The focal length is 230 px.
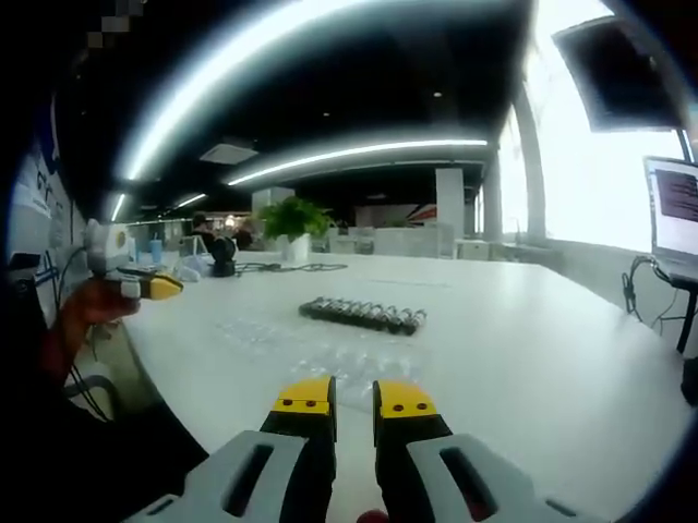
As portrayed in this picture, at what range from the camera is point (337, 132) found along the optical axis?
11.733 ft

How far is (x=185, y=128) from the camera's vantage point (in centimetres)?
248.9

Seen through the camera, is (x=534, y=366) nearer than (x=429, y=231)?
Yes

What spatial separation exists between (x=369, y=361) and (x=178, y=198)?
23.335 feet

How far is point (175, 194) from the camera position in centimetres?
465.3

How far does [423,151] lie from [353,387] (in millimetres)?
5027

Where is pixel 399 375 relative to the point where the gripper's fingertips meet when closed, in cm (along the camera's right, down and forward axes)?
(2.8, 5.3, 8.2)

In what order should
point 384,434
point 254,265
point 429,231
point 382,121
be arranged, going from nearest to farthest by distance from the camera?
point 384,434 → point 254,265 → point 429,231 → point 382,121

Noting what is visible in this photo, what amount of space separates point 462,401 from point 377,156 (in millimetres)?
5149

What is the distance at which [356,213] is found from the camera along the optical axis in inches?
224.91

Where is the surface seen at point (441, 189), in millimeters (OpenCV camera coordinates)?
(1916, -1849, 4990)

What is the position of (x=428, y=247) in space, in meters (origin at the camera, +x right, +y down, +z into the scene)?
(0.483, -0.136, 1.585)

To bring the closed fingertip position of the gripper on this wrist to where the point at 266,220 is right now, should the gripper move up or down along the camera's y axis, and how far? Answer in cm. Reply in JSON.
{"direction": "up", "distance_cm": 27.9}

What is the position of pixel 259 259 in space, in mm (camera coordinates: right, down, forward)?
(-527, -37, 1118)

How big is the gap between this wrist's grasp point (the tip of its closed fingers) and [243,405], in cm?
13.1

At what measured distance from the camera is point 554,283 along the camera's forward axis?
1.698 ft

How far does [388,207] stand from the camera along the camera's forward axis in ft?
18.411

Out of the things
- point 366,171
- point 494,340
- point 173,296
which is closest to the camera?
point 494,340

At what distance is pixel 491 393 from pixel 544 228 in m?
2.509

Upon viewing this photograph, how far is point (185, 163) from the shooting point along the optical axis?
3632 millimetres

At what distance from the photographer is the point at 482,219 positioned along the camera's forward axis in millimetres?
4791

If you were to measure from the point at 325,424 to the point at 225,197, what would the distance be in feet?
22.276

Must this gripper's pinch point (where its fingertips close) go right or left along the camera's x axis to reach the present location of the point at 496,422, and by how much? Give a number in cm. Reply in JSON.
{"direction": "right", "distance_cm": 9.4}

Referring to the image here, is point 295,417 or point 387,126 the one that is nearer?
point 295,417

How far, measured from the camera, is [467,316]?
1.172 ft

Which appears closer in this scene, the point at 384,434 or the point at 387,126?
the point at 384,434

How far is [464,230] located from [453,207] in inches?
23.57
